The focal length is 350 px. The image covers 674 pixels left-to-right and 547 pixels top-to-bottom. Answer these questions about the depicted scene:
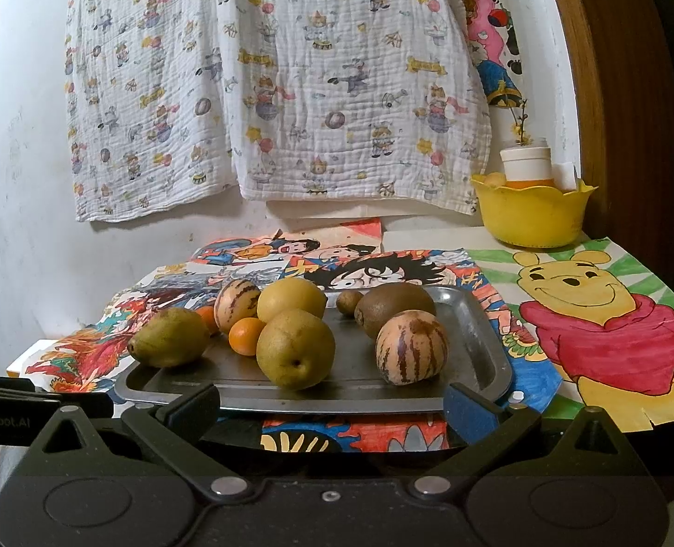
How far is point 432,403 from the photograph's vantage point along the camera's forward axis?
0.588 ft

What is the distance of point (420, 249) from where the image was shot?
21.18 inches

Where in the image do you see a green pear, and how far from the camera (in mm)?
[168,338], 259 mm

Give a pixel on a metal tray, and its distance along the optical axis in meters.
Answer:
[481,354], 0.230 meters

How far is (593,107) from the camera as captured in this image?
0.40 meters

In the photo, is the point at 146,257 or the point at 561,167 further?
the point at 146,257

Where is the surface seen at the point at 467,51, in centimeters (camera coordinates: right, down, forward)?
(22.5, -39.1, 48.1)

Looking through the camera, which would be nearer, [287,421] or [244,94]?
[287,421]

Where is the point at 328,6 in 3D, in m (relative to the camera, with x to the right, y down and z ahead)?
(-0.014, -0.498, 0.502)

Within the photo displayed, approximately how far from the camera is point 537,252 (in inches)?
17.95

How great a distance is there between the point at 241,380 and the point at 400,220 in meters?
0.47

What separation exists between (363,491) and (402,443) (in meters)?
0.14

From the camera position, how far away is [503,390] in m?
0.17

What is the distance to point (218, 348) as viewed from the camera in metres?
0.31

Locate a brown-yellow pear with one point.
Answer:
[295, 348]

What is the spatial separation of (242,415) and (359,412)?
0.264ft

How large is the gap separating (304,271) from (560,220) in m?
0.38

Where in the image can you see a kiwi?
(395,303)

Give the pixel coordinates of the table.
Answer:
(606, 335)

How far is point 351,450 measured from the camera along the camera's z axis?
0.17 m

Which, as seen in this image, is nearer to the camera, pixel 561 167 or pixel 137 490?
pixel 137 490

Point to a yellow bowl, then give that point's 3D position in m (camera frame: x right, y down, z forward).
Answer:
(532, 215), at (0.270, -0.086, 0.424)

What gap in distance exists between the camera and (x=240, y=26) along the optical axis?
50.6 centimetres
